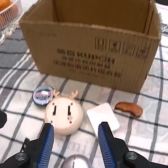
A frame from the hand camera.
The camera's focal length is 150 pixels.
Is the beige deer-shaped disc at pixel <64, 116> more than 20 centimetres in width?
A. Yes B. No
B. No
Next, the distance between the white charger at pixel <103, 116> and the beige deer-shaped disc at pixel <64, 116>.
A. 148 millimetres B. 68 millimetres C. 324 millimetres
B. 68 millimetres
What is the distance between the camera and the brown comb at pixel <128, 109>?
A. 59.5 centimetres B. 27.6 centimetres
B. 27.6 centimetres
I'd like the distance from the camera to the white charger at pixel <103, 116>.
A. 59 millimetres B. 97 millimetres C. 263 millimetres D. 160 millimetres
C. 263 millimetres
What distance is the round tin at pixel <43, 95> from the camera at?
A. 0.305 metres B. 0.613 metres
A. 0.305 metres
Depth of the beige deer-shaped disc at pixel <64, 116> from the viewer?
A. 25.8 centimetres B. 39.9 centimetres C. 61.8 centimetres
A. 25.8 centimetres
